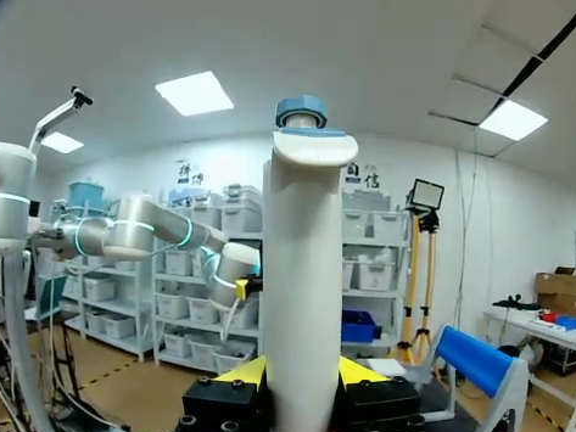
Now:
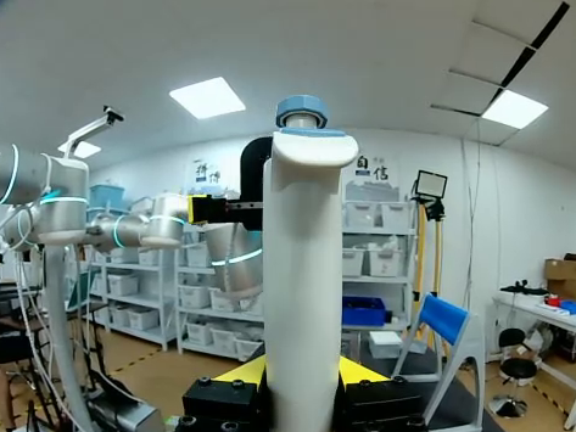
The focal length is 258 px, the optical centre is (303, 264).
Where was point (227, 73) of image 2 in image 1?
[216, 69]
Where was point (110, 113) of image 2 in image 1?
[77, 95]
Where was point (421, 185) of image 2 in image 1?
[417, 195]
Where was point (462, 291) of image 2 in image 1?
[452, 306]
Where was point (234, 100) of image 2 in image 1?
[222, 97]
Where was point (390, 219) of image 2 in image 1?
[381, 230]
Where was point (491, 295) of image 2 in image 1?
[482, 309]
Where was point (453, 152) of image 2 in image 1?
[447, 162]
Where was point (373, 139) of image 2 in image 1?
[366, 145]
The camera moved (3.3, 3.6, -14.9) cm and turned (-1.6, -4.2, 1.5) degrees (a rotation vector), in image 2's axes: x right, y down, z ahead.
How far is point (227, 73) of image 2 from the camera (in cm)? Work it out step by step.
Match in image 1: (216, 69)
Lens distortion: too large to triangulate
Depth: about 167.3 cm
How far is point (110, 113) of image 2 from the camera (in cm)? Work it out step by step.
Match in image 1: (77, 95)
Lens distortion: too large to triangulate
Depth: about 55.9 cm
